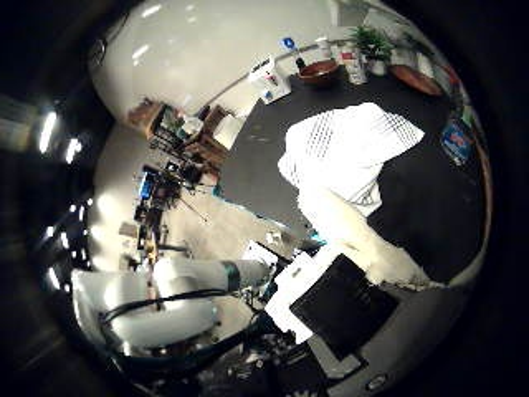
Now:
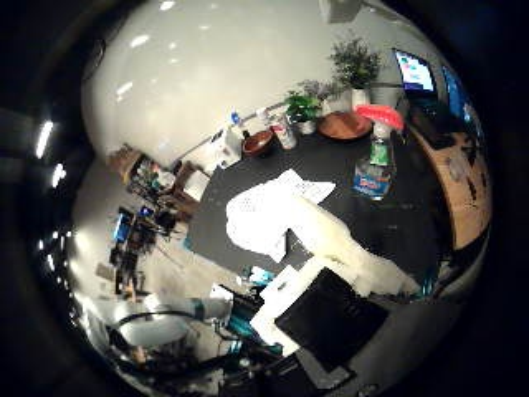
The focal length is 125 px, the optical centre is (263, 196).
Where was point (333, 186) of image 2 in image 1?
[420, 133]
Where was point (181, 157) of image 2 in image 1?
[209, 102]
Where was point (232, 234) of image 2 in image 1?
[289, 174]
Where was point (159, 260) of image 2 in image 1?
[184, 213]
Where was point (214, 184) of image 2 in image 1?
[254, 120]
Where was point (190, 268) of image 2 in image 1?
[216, 221]
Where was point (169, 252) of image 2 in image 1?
[195, 205]
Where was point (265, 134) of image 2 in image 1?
[326, 65]
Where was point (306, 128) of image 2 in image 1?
[377, 68]
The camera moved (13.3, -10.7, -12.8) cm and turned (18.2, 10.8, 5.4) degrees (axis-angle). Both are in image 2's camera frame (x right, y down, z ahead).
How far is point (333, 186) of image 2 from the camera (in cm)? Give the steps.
Match in image 1: (420, 133)
Lens distortion: too large to triangulate
Depth ≈ 39.9 cm
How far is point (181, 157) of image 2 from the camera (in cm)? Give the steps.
Match in image 1: (209, 102)
Lens distortion: too large to triangulate
Depth ≈ 146.4 cm
